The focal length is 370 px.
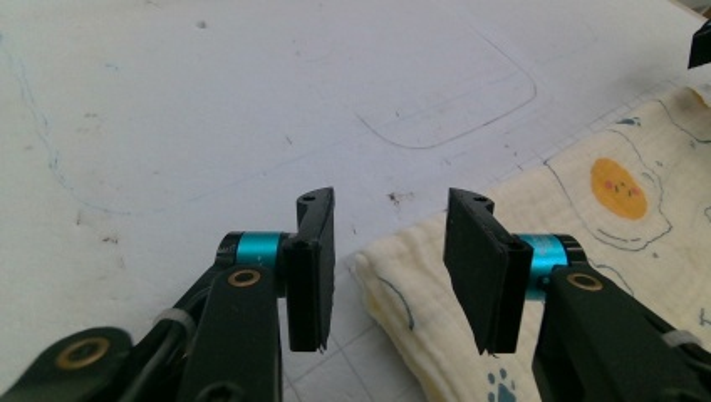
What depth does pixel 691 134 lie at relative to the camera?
24.1 centimetres

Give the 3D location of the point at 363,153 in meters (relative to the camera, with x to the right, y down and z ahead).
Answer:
(0.004, -0.024, 0.183)

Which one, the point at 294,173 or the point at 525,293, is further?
the point at 294,173

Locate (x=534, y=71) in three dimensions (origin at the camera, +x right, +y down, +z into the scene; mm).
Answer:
(132, -96, 268)

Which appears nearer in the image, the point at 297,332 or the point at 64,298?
the point at 297,332

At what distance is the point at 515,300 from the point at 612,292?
0.055ft

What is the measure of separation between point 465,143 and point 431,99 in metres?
0.04

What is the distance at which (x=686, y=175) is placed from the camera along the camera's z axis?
0.22m

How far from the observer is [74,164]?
14.6 cm

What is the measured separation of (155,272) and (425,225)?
0.10 metres

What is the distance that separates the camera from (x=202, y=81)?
0.19 meters

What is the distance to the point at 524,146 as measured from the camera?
0.21 metres

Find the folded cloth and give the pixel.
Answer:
(587, 252)

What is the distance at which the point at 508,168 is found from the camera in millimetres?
201

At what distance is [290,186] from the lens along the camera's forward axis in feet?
0.53

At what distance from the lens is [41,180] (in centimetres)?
13.9

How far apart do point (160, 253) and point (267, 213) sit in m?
0.04
